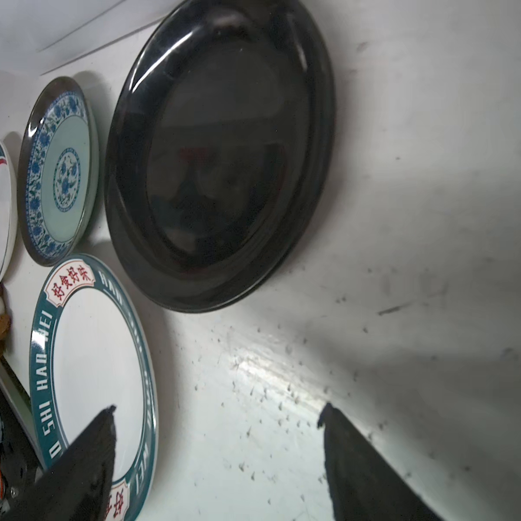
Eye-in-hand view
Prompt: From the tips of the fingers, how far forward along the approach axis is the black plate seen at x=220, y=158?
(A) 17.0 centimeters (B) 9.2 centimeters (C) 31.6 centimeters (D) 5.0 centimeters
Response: B

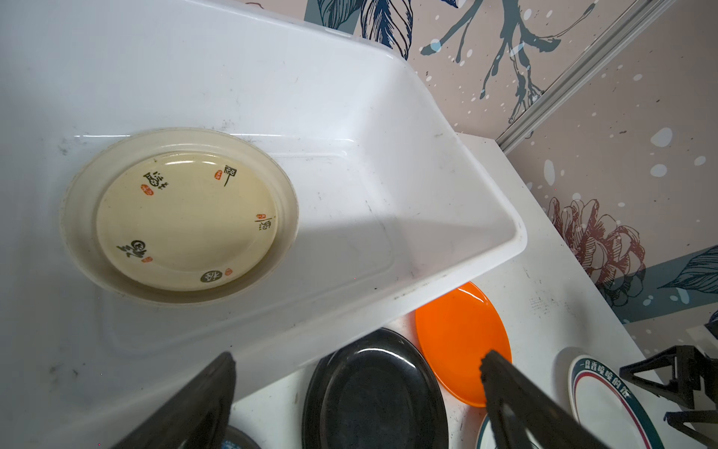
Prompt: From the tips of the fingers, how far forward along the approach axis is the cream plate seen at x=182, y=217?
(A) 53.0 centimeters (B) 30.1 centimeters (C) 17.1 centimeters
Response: C

